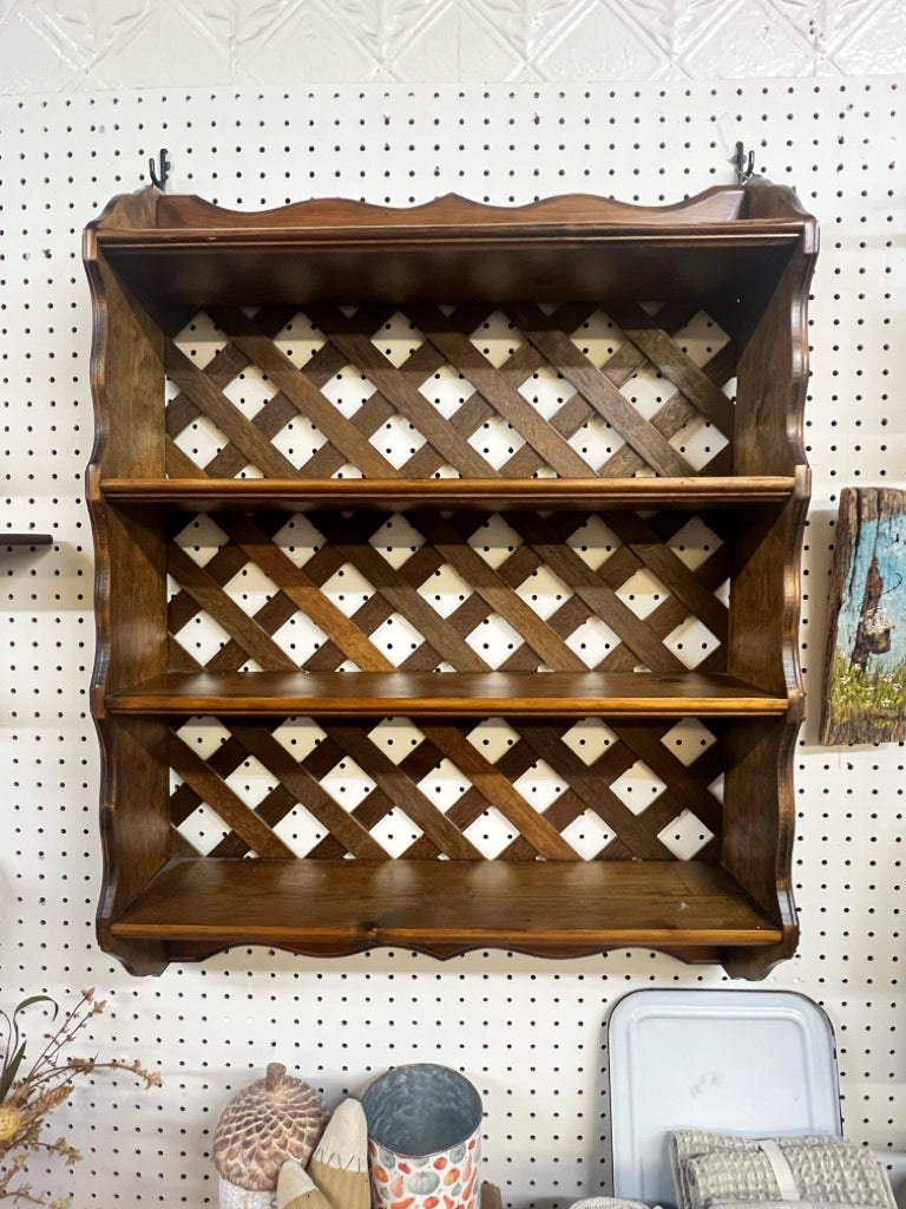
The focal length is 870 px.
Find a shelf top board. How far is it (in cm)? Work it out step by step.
Position in the image: (453, 246)
Edges: (91, 252), (815, 246)
Apparent span = √((815 − 91)² + (252 − 246)²) = 724 px
Real span ≈ 63.1 cm
Distance = focal length × real span / apparent span = 870 × 63.1 / 724 = 75.8 cm
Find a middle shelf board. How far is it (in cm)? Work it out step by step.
Position in the image: (463, 492)
Edges: (100, 492), (806, 492)
Apparent span = 806 − 100 = 706 px
Real span ≈ 58.2 cm
Distance = focal length × real span / apparent span = 870 × 58.2 / 706 = 71.7 cm
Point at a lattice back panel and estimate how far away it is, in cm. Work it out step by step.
Position in the image: (452, 393)
Edges: (171, 393), (727, 384)
Apparent span = √((727 − 171)² + (393 − 384)²) = 556 px
Real span ≈ 54.3 cm
Distance = focal length × real span / apparent span = 870 × 54.3 / 556 = 85.0 cm
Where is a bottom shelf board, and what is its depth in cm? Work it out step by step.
Position in the image: (445, 906)
Edges: (102, 925), (778, 925)
Apparent span = 778 − 102 = 676 px
Real span ≈ 61.1 cm
Distance = focal length × real span / apparent span = 870 × 61.1 / 676 = 78.6 cm
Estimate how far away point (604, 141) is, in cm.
82.5
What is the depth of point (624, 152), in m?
0.826
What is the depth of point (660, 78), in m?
0.822
